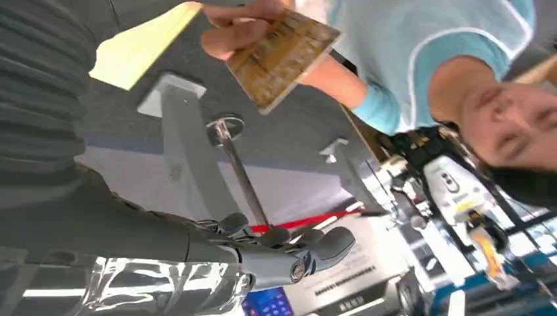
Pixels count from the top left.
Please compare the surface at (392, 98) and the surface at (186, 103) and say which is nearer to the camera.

The nearer one is the surface at (392, 98).

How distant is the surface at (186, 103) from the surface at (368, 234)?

My estimate is 5.88 m.

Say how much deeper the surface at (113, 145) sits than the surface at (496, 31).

Something like 1.26 m.

